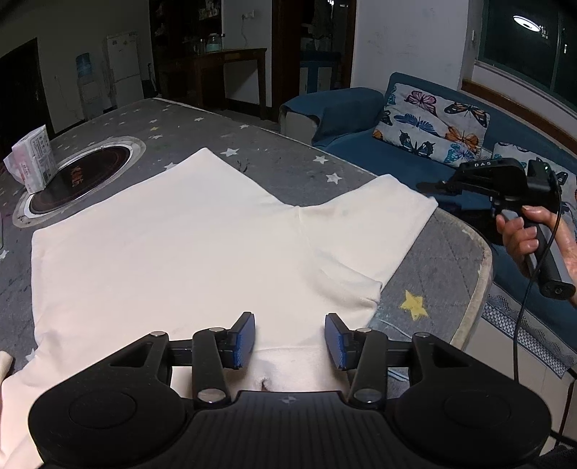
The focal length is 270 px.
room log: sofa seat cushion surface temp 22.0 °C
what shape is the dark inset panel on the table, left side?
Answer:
It's round, with a lighter rim around it.
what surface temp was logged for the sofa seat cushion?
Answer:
The sofa seat cushion was logged at 22.0 °C.
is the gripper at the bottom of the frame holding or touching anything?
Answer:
looks to be touching the cream shirt's lower edge
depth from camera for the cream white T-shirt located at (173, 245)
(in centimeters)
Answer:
Approx. 22.9 centimetres.
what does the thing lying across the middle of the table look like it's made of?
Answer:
soft cream fabric
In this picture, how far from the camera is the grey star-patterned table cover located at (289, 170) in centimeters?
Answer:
Approx. 34.1 centimetres.
